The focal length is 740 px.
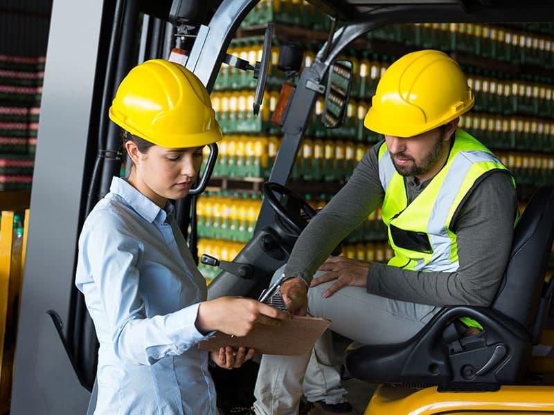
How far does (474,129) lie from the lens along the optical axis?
7879 millimetres

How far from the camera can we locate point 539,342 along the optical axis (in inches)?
107

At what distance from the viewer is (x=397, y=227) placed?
265 centimetres

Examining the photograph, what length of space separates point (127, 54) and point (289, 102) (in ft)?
3.56

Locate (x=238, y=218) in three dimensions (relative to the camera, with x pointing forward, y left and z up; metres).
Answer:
(6.47, 0.34, -0.09)

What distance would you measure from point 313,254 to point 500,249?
70cm

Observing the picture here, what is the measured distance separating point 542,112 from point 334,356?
6357 mm

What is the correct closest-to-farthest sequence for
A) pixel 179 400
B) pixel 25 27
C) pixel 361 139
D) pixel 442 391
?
pixel 179 400, pixel 442 391, pixel 361 139, pixel 25 27

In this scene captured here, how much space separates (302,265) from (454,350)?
0.62 meters

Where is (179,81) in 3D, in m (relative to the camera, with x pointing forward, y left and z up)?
(1.96, 0.26, 0.33)

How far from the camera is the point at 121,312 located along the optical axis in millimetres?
1688

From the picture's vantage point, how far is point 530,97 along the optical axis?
27.7 feet

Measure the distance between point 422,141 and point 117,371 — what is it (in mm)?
1289

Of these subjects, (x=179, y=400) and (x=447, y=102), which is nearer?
(x=179, y=400)

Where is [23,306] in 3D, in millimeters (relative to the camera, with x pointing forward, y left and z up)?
(2668, 917, -360)

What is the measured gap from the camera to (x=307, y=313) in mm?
2809

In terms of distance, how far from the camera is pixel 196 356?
1.97m

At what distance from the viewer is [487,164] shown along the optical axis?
2441 mm

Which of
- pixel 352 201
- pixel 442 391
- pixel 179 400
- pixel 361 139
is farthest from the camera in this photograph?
pixel 361 139

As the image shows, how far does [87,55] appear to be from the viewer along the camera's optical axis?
2.62m

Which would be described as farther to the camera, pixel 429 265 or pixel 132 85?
pixel 429 265

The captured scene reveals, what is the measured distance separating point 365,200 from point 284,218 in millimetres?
385

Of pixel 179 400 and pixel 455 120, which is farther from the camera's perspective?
pixel 455 120
